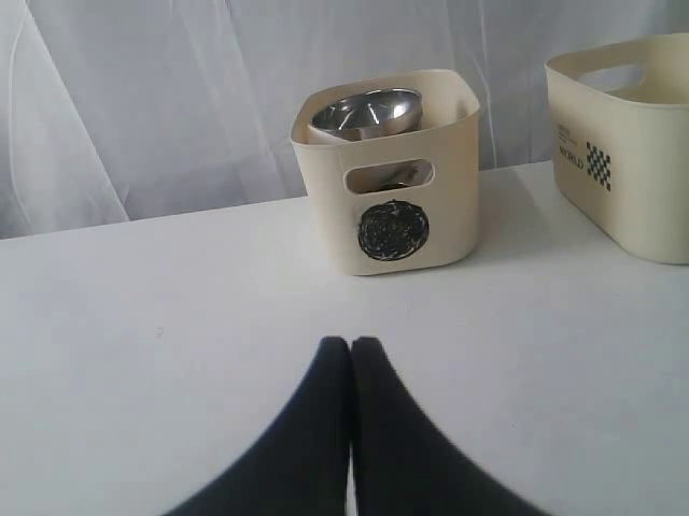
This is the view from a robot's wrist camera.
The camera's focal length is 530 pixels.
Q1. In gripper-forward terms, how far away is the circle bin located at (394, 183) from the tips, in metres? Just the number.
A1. 0.382

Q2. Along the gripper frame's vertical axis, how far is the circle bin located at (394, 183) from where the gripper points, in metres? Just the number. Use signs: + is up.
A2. -0.058

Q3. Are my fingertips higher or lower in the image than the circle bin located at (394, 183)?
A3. lower

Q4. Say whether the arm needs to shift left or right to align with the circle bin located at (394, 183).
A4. right

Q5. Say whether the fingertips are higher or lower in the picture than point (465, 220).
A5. lower

